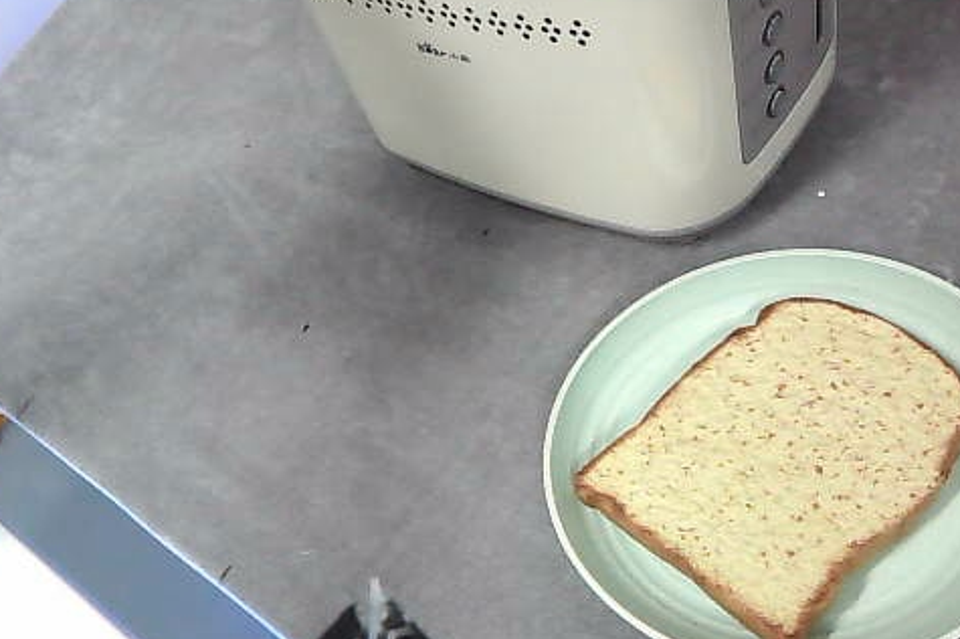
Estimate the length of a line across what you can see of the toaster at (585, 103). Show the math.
Physical size ≈ 23.6 cm
Opposite edges: (360, 103), (817, 103)
Apparent size = 817 - 360 = 457 px
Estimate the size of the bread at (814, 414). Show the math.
Physical size ≈ 14.1 cm
Opposite edges: (683, 570), (891, 324)
Apparent size = √((891 - 683)² + (570 - 324)²) = 322 px
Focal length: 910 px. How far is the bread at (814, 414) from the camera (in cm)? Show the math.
Depth = focal length × physical size / apparent size = 910 × 14.1 / 322 = 39.8 cm
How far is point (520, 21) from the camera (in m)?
0.377
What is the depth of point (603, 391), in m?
0.440
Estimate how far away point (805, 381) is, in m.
0.396
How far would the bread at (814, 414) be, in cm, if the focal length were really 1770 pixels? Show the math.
Depth = focal length × physical size / apparent size = 1770 × 14.1 / 322 = 77.5 cm
